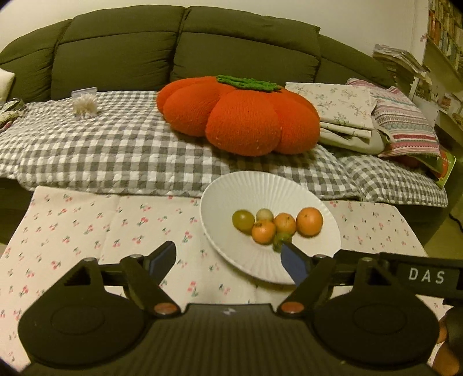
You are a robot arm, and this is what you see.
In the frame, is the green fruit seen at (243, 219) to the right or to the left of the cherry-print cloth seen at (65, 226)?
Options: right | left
right
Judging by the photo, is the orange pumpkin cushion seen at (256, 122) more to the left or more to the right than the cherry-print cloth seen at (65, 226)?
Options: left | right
right
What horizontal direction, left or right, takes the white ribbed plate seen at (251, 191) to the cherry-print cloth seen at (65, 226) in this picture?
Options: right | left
left
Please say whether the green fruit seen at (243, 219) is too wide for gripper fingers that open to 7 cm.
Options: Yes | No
No
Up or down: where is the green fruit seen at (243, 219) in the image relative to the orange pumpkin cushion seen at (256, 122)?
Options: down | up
down
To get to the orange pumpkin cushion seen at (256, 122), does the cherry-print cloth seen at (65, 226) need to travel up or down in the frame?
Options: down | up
up
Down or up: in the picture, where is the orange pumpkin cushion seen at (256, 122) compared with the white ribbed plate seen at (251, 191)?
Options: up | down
up
